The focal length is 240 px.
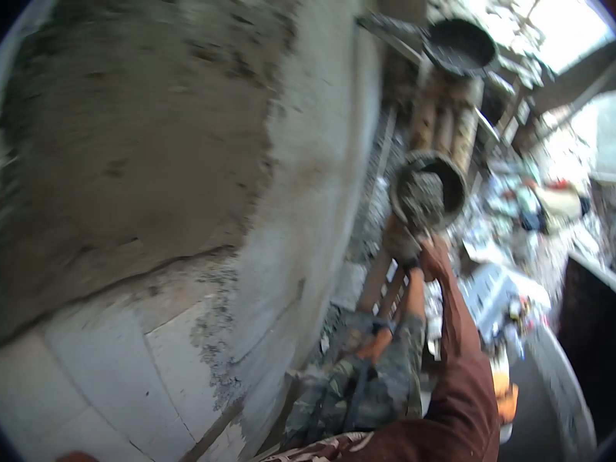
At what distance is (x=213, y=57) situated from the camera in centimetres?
30.8

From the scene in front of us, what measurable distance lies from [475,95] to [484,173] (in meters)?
1.834

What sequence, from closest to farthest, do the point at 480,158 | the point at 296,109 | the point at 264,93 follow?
1. the point at 264,93
2. the point at 296,109
3. the point at 480,158

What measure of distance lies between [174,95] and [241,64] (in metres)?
0.175

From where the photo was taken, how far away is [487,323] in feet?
5.393

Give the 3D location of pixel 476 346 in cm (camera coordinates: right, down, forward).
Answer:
(31.4, 21.3, 31.8)

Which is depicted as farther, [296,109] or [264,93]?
[296,109]

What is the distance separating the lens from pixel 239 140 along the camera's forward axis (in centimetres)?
47.4

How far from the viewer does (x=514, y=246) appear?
1943mm

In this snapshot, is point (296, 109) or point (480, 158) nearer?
point (296, 109)

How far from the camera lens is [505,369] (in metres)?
1.637

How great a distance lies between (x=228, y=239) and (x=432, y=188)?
0.552 m

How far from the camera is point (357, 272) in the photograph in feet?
8.975

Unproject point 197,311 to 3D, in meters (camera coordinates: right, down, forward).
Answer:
(-0.281, 0.203, 0.531)

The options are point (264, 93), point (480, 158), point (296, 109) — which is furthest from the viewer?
point (480, 158)

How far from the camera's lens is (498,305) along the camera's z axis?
153.5 centimetres

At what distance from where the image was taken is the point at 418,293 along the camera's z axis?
2.377 feet

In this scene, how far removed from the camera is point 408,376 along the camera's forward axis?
0.455 metres

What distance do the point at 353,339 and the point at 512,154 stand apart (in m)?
2.396

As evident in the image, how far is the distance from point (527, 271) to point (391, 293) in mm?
2494

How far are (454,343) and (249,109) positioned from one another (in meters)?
0.648

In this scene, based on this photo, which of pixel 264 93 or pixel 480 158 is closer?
pixel 264 93

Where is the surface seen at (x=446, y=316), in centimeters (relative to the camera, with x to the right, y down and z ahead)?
(29.5, 18.1, 41.9)
